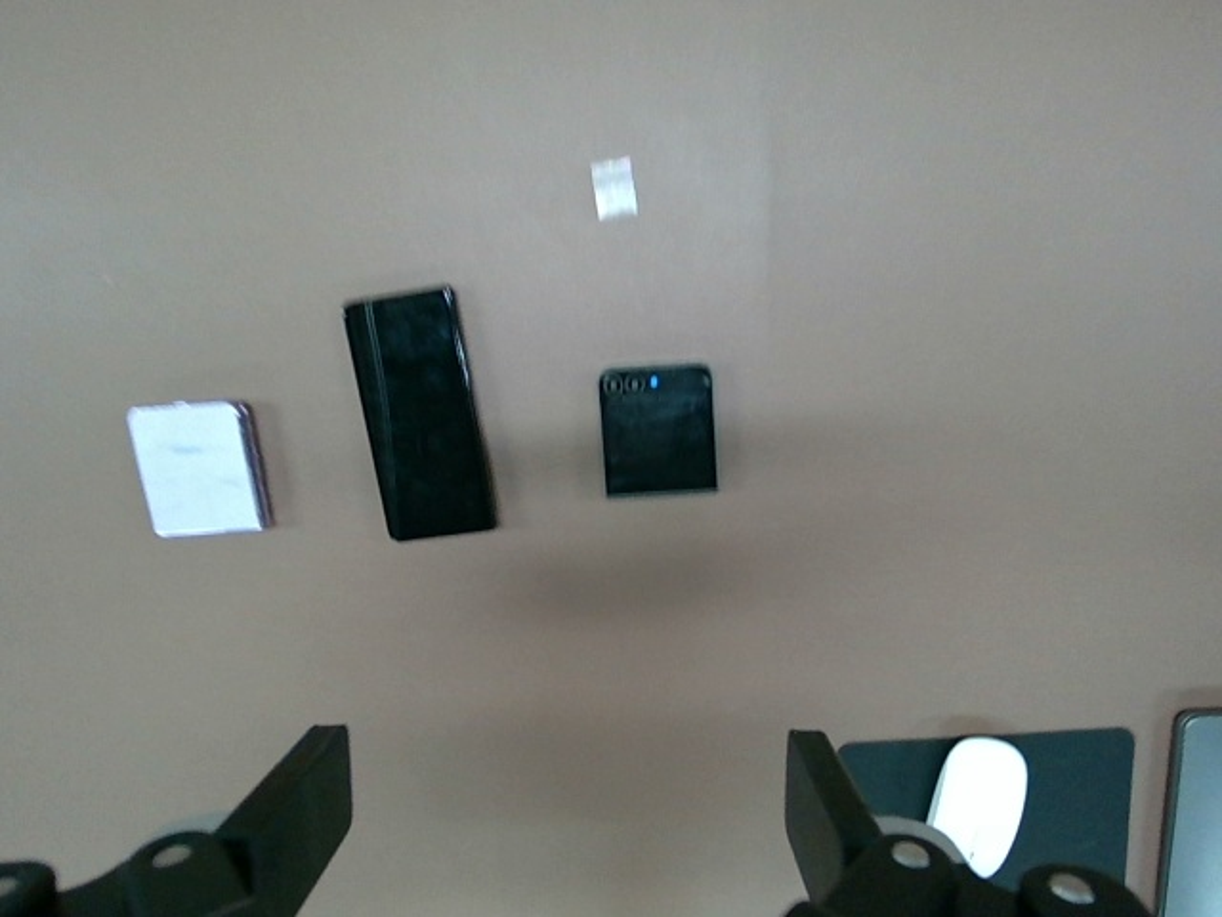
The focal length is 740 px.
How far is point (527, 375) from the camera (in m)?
0.472
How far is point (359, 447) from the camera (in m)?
0.486
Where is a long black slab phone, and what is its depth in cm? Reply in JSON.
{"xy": [419, 411], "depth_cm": 47.4}
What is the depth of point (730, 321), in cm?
46.0
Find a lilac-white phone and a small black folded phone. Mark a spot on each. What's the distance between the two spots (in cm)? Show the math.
Lilac-white phone: at (193, 467), depth ~ 48.0 cm
Small black folded phone: at (657, 426), depth ~ 46.9 cm
Offset across the image ~ 30.3 cm
Depth offset = 48.0 - 46.9 = 1.1 cm
Total distance = sqrt(offset across the image**2 + depth offset**2) = sqrt(30.3**2 + 1.1**2) = 30.3 cm
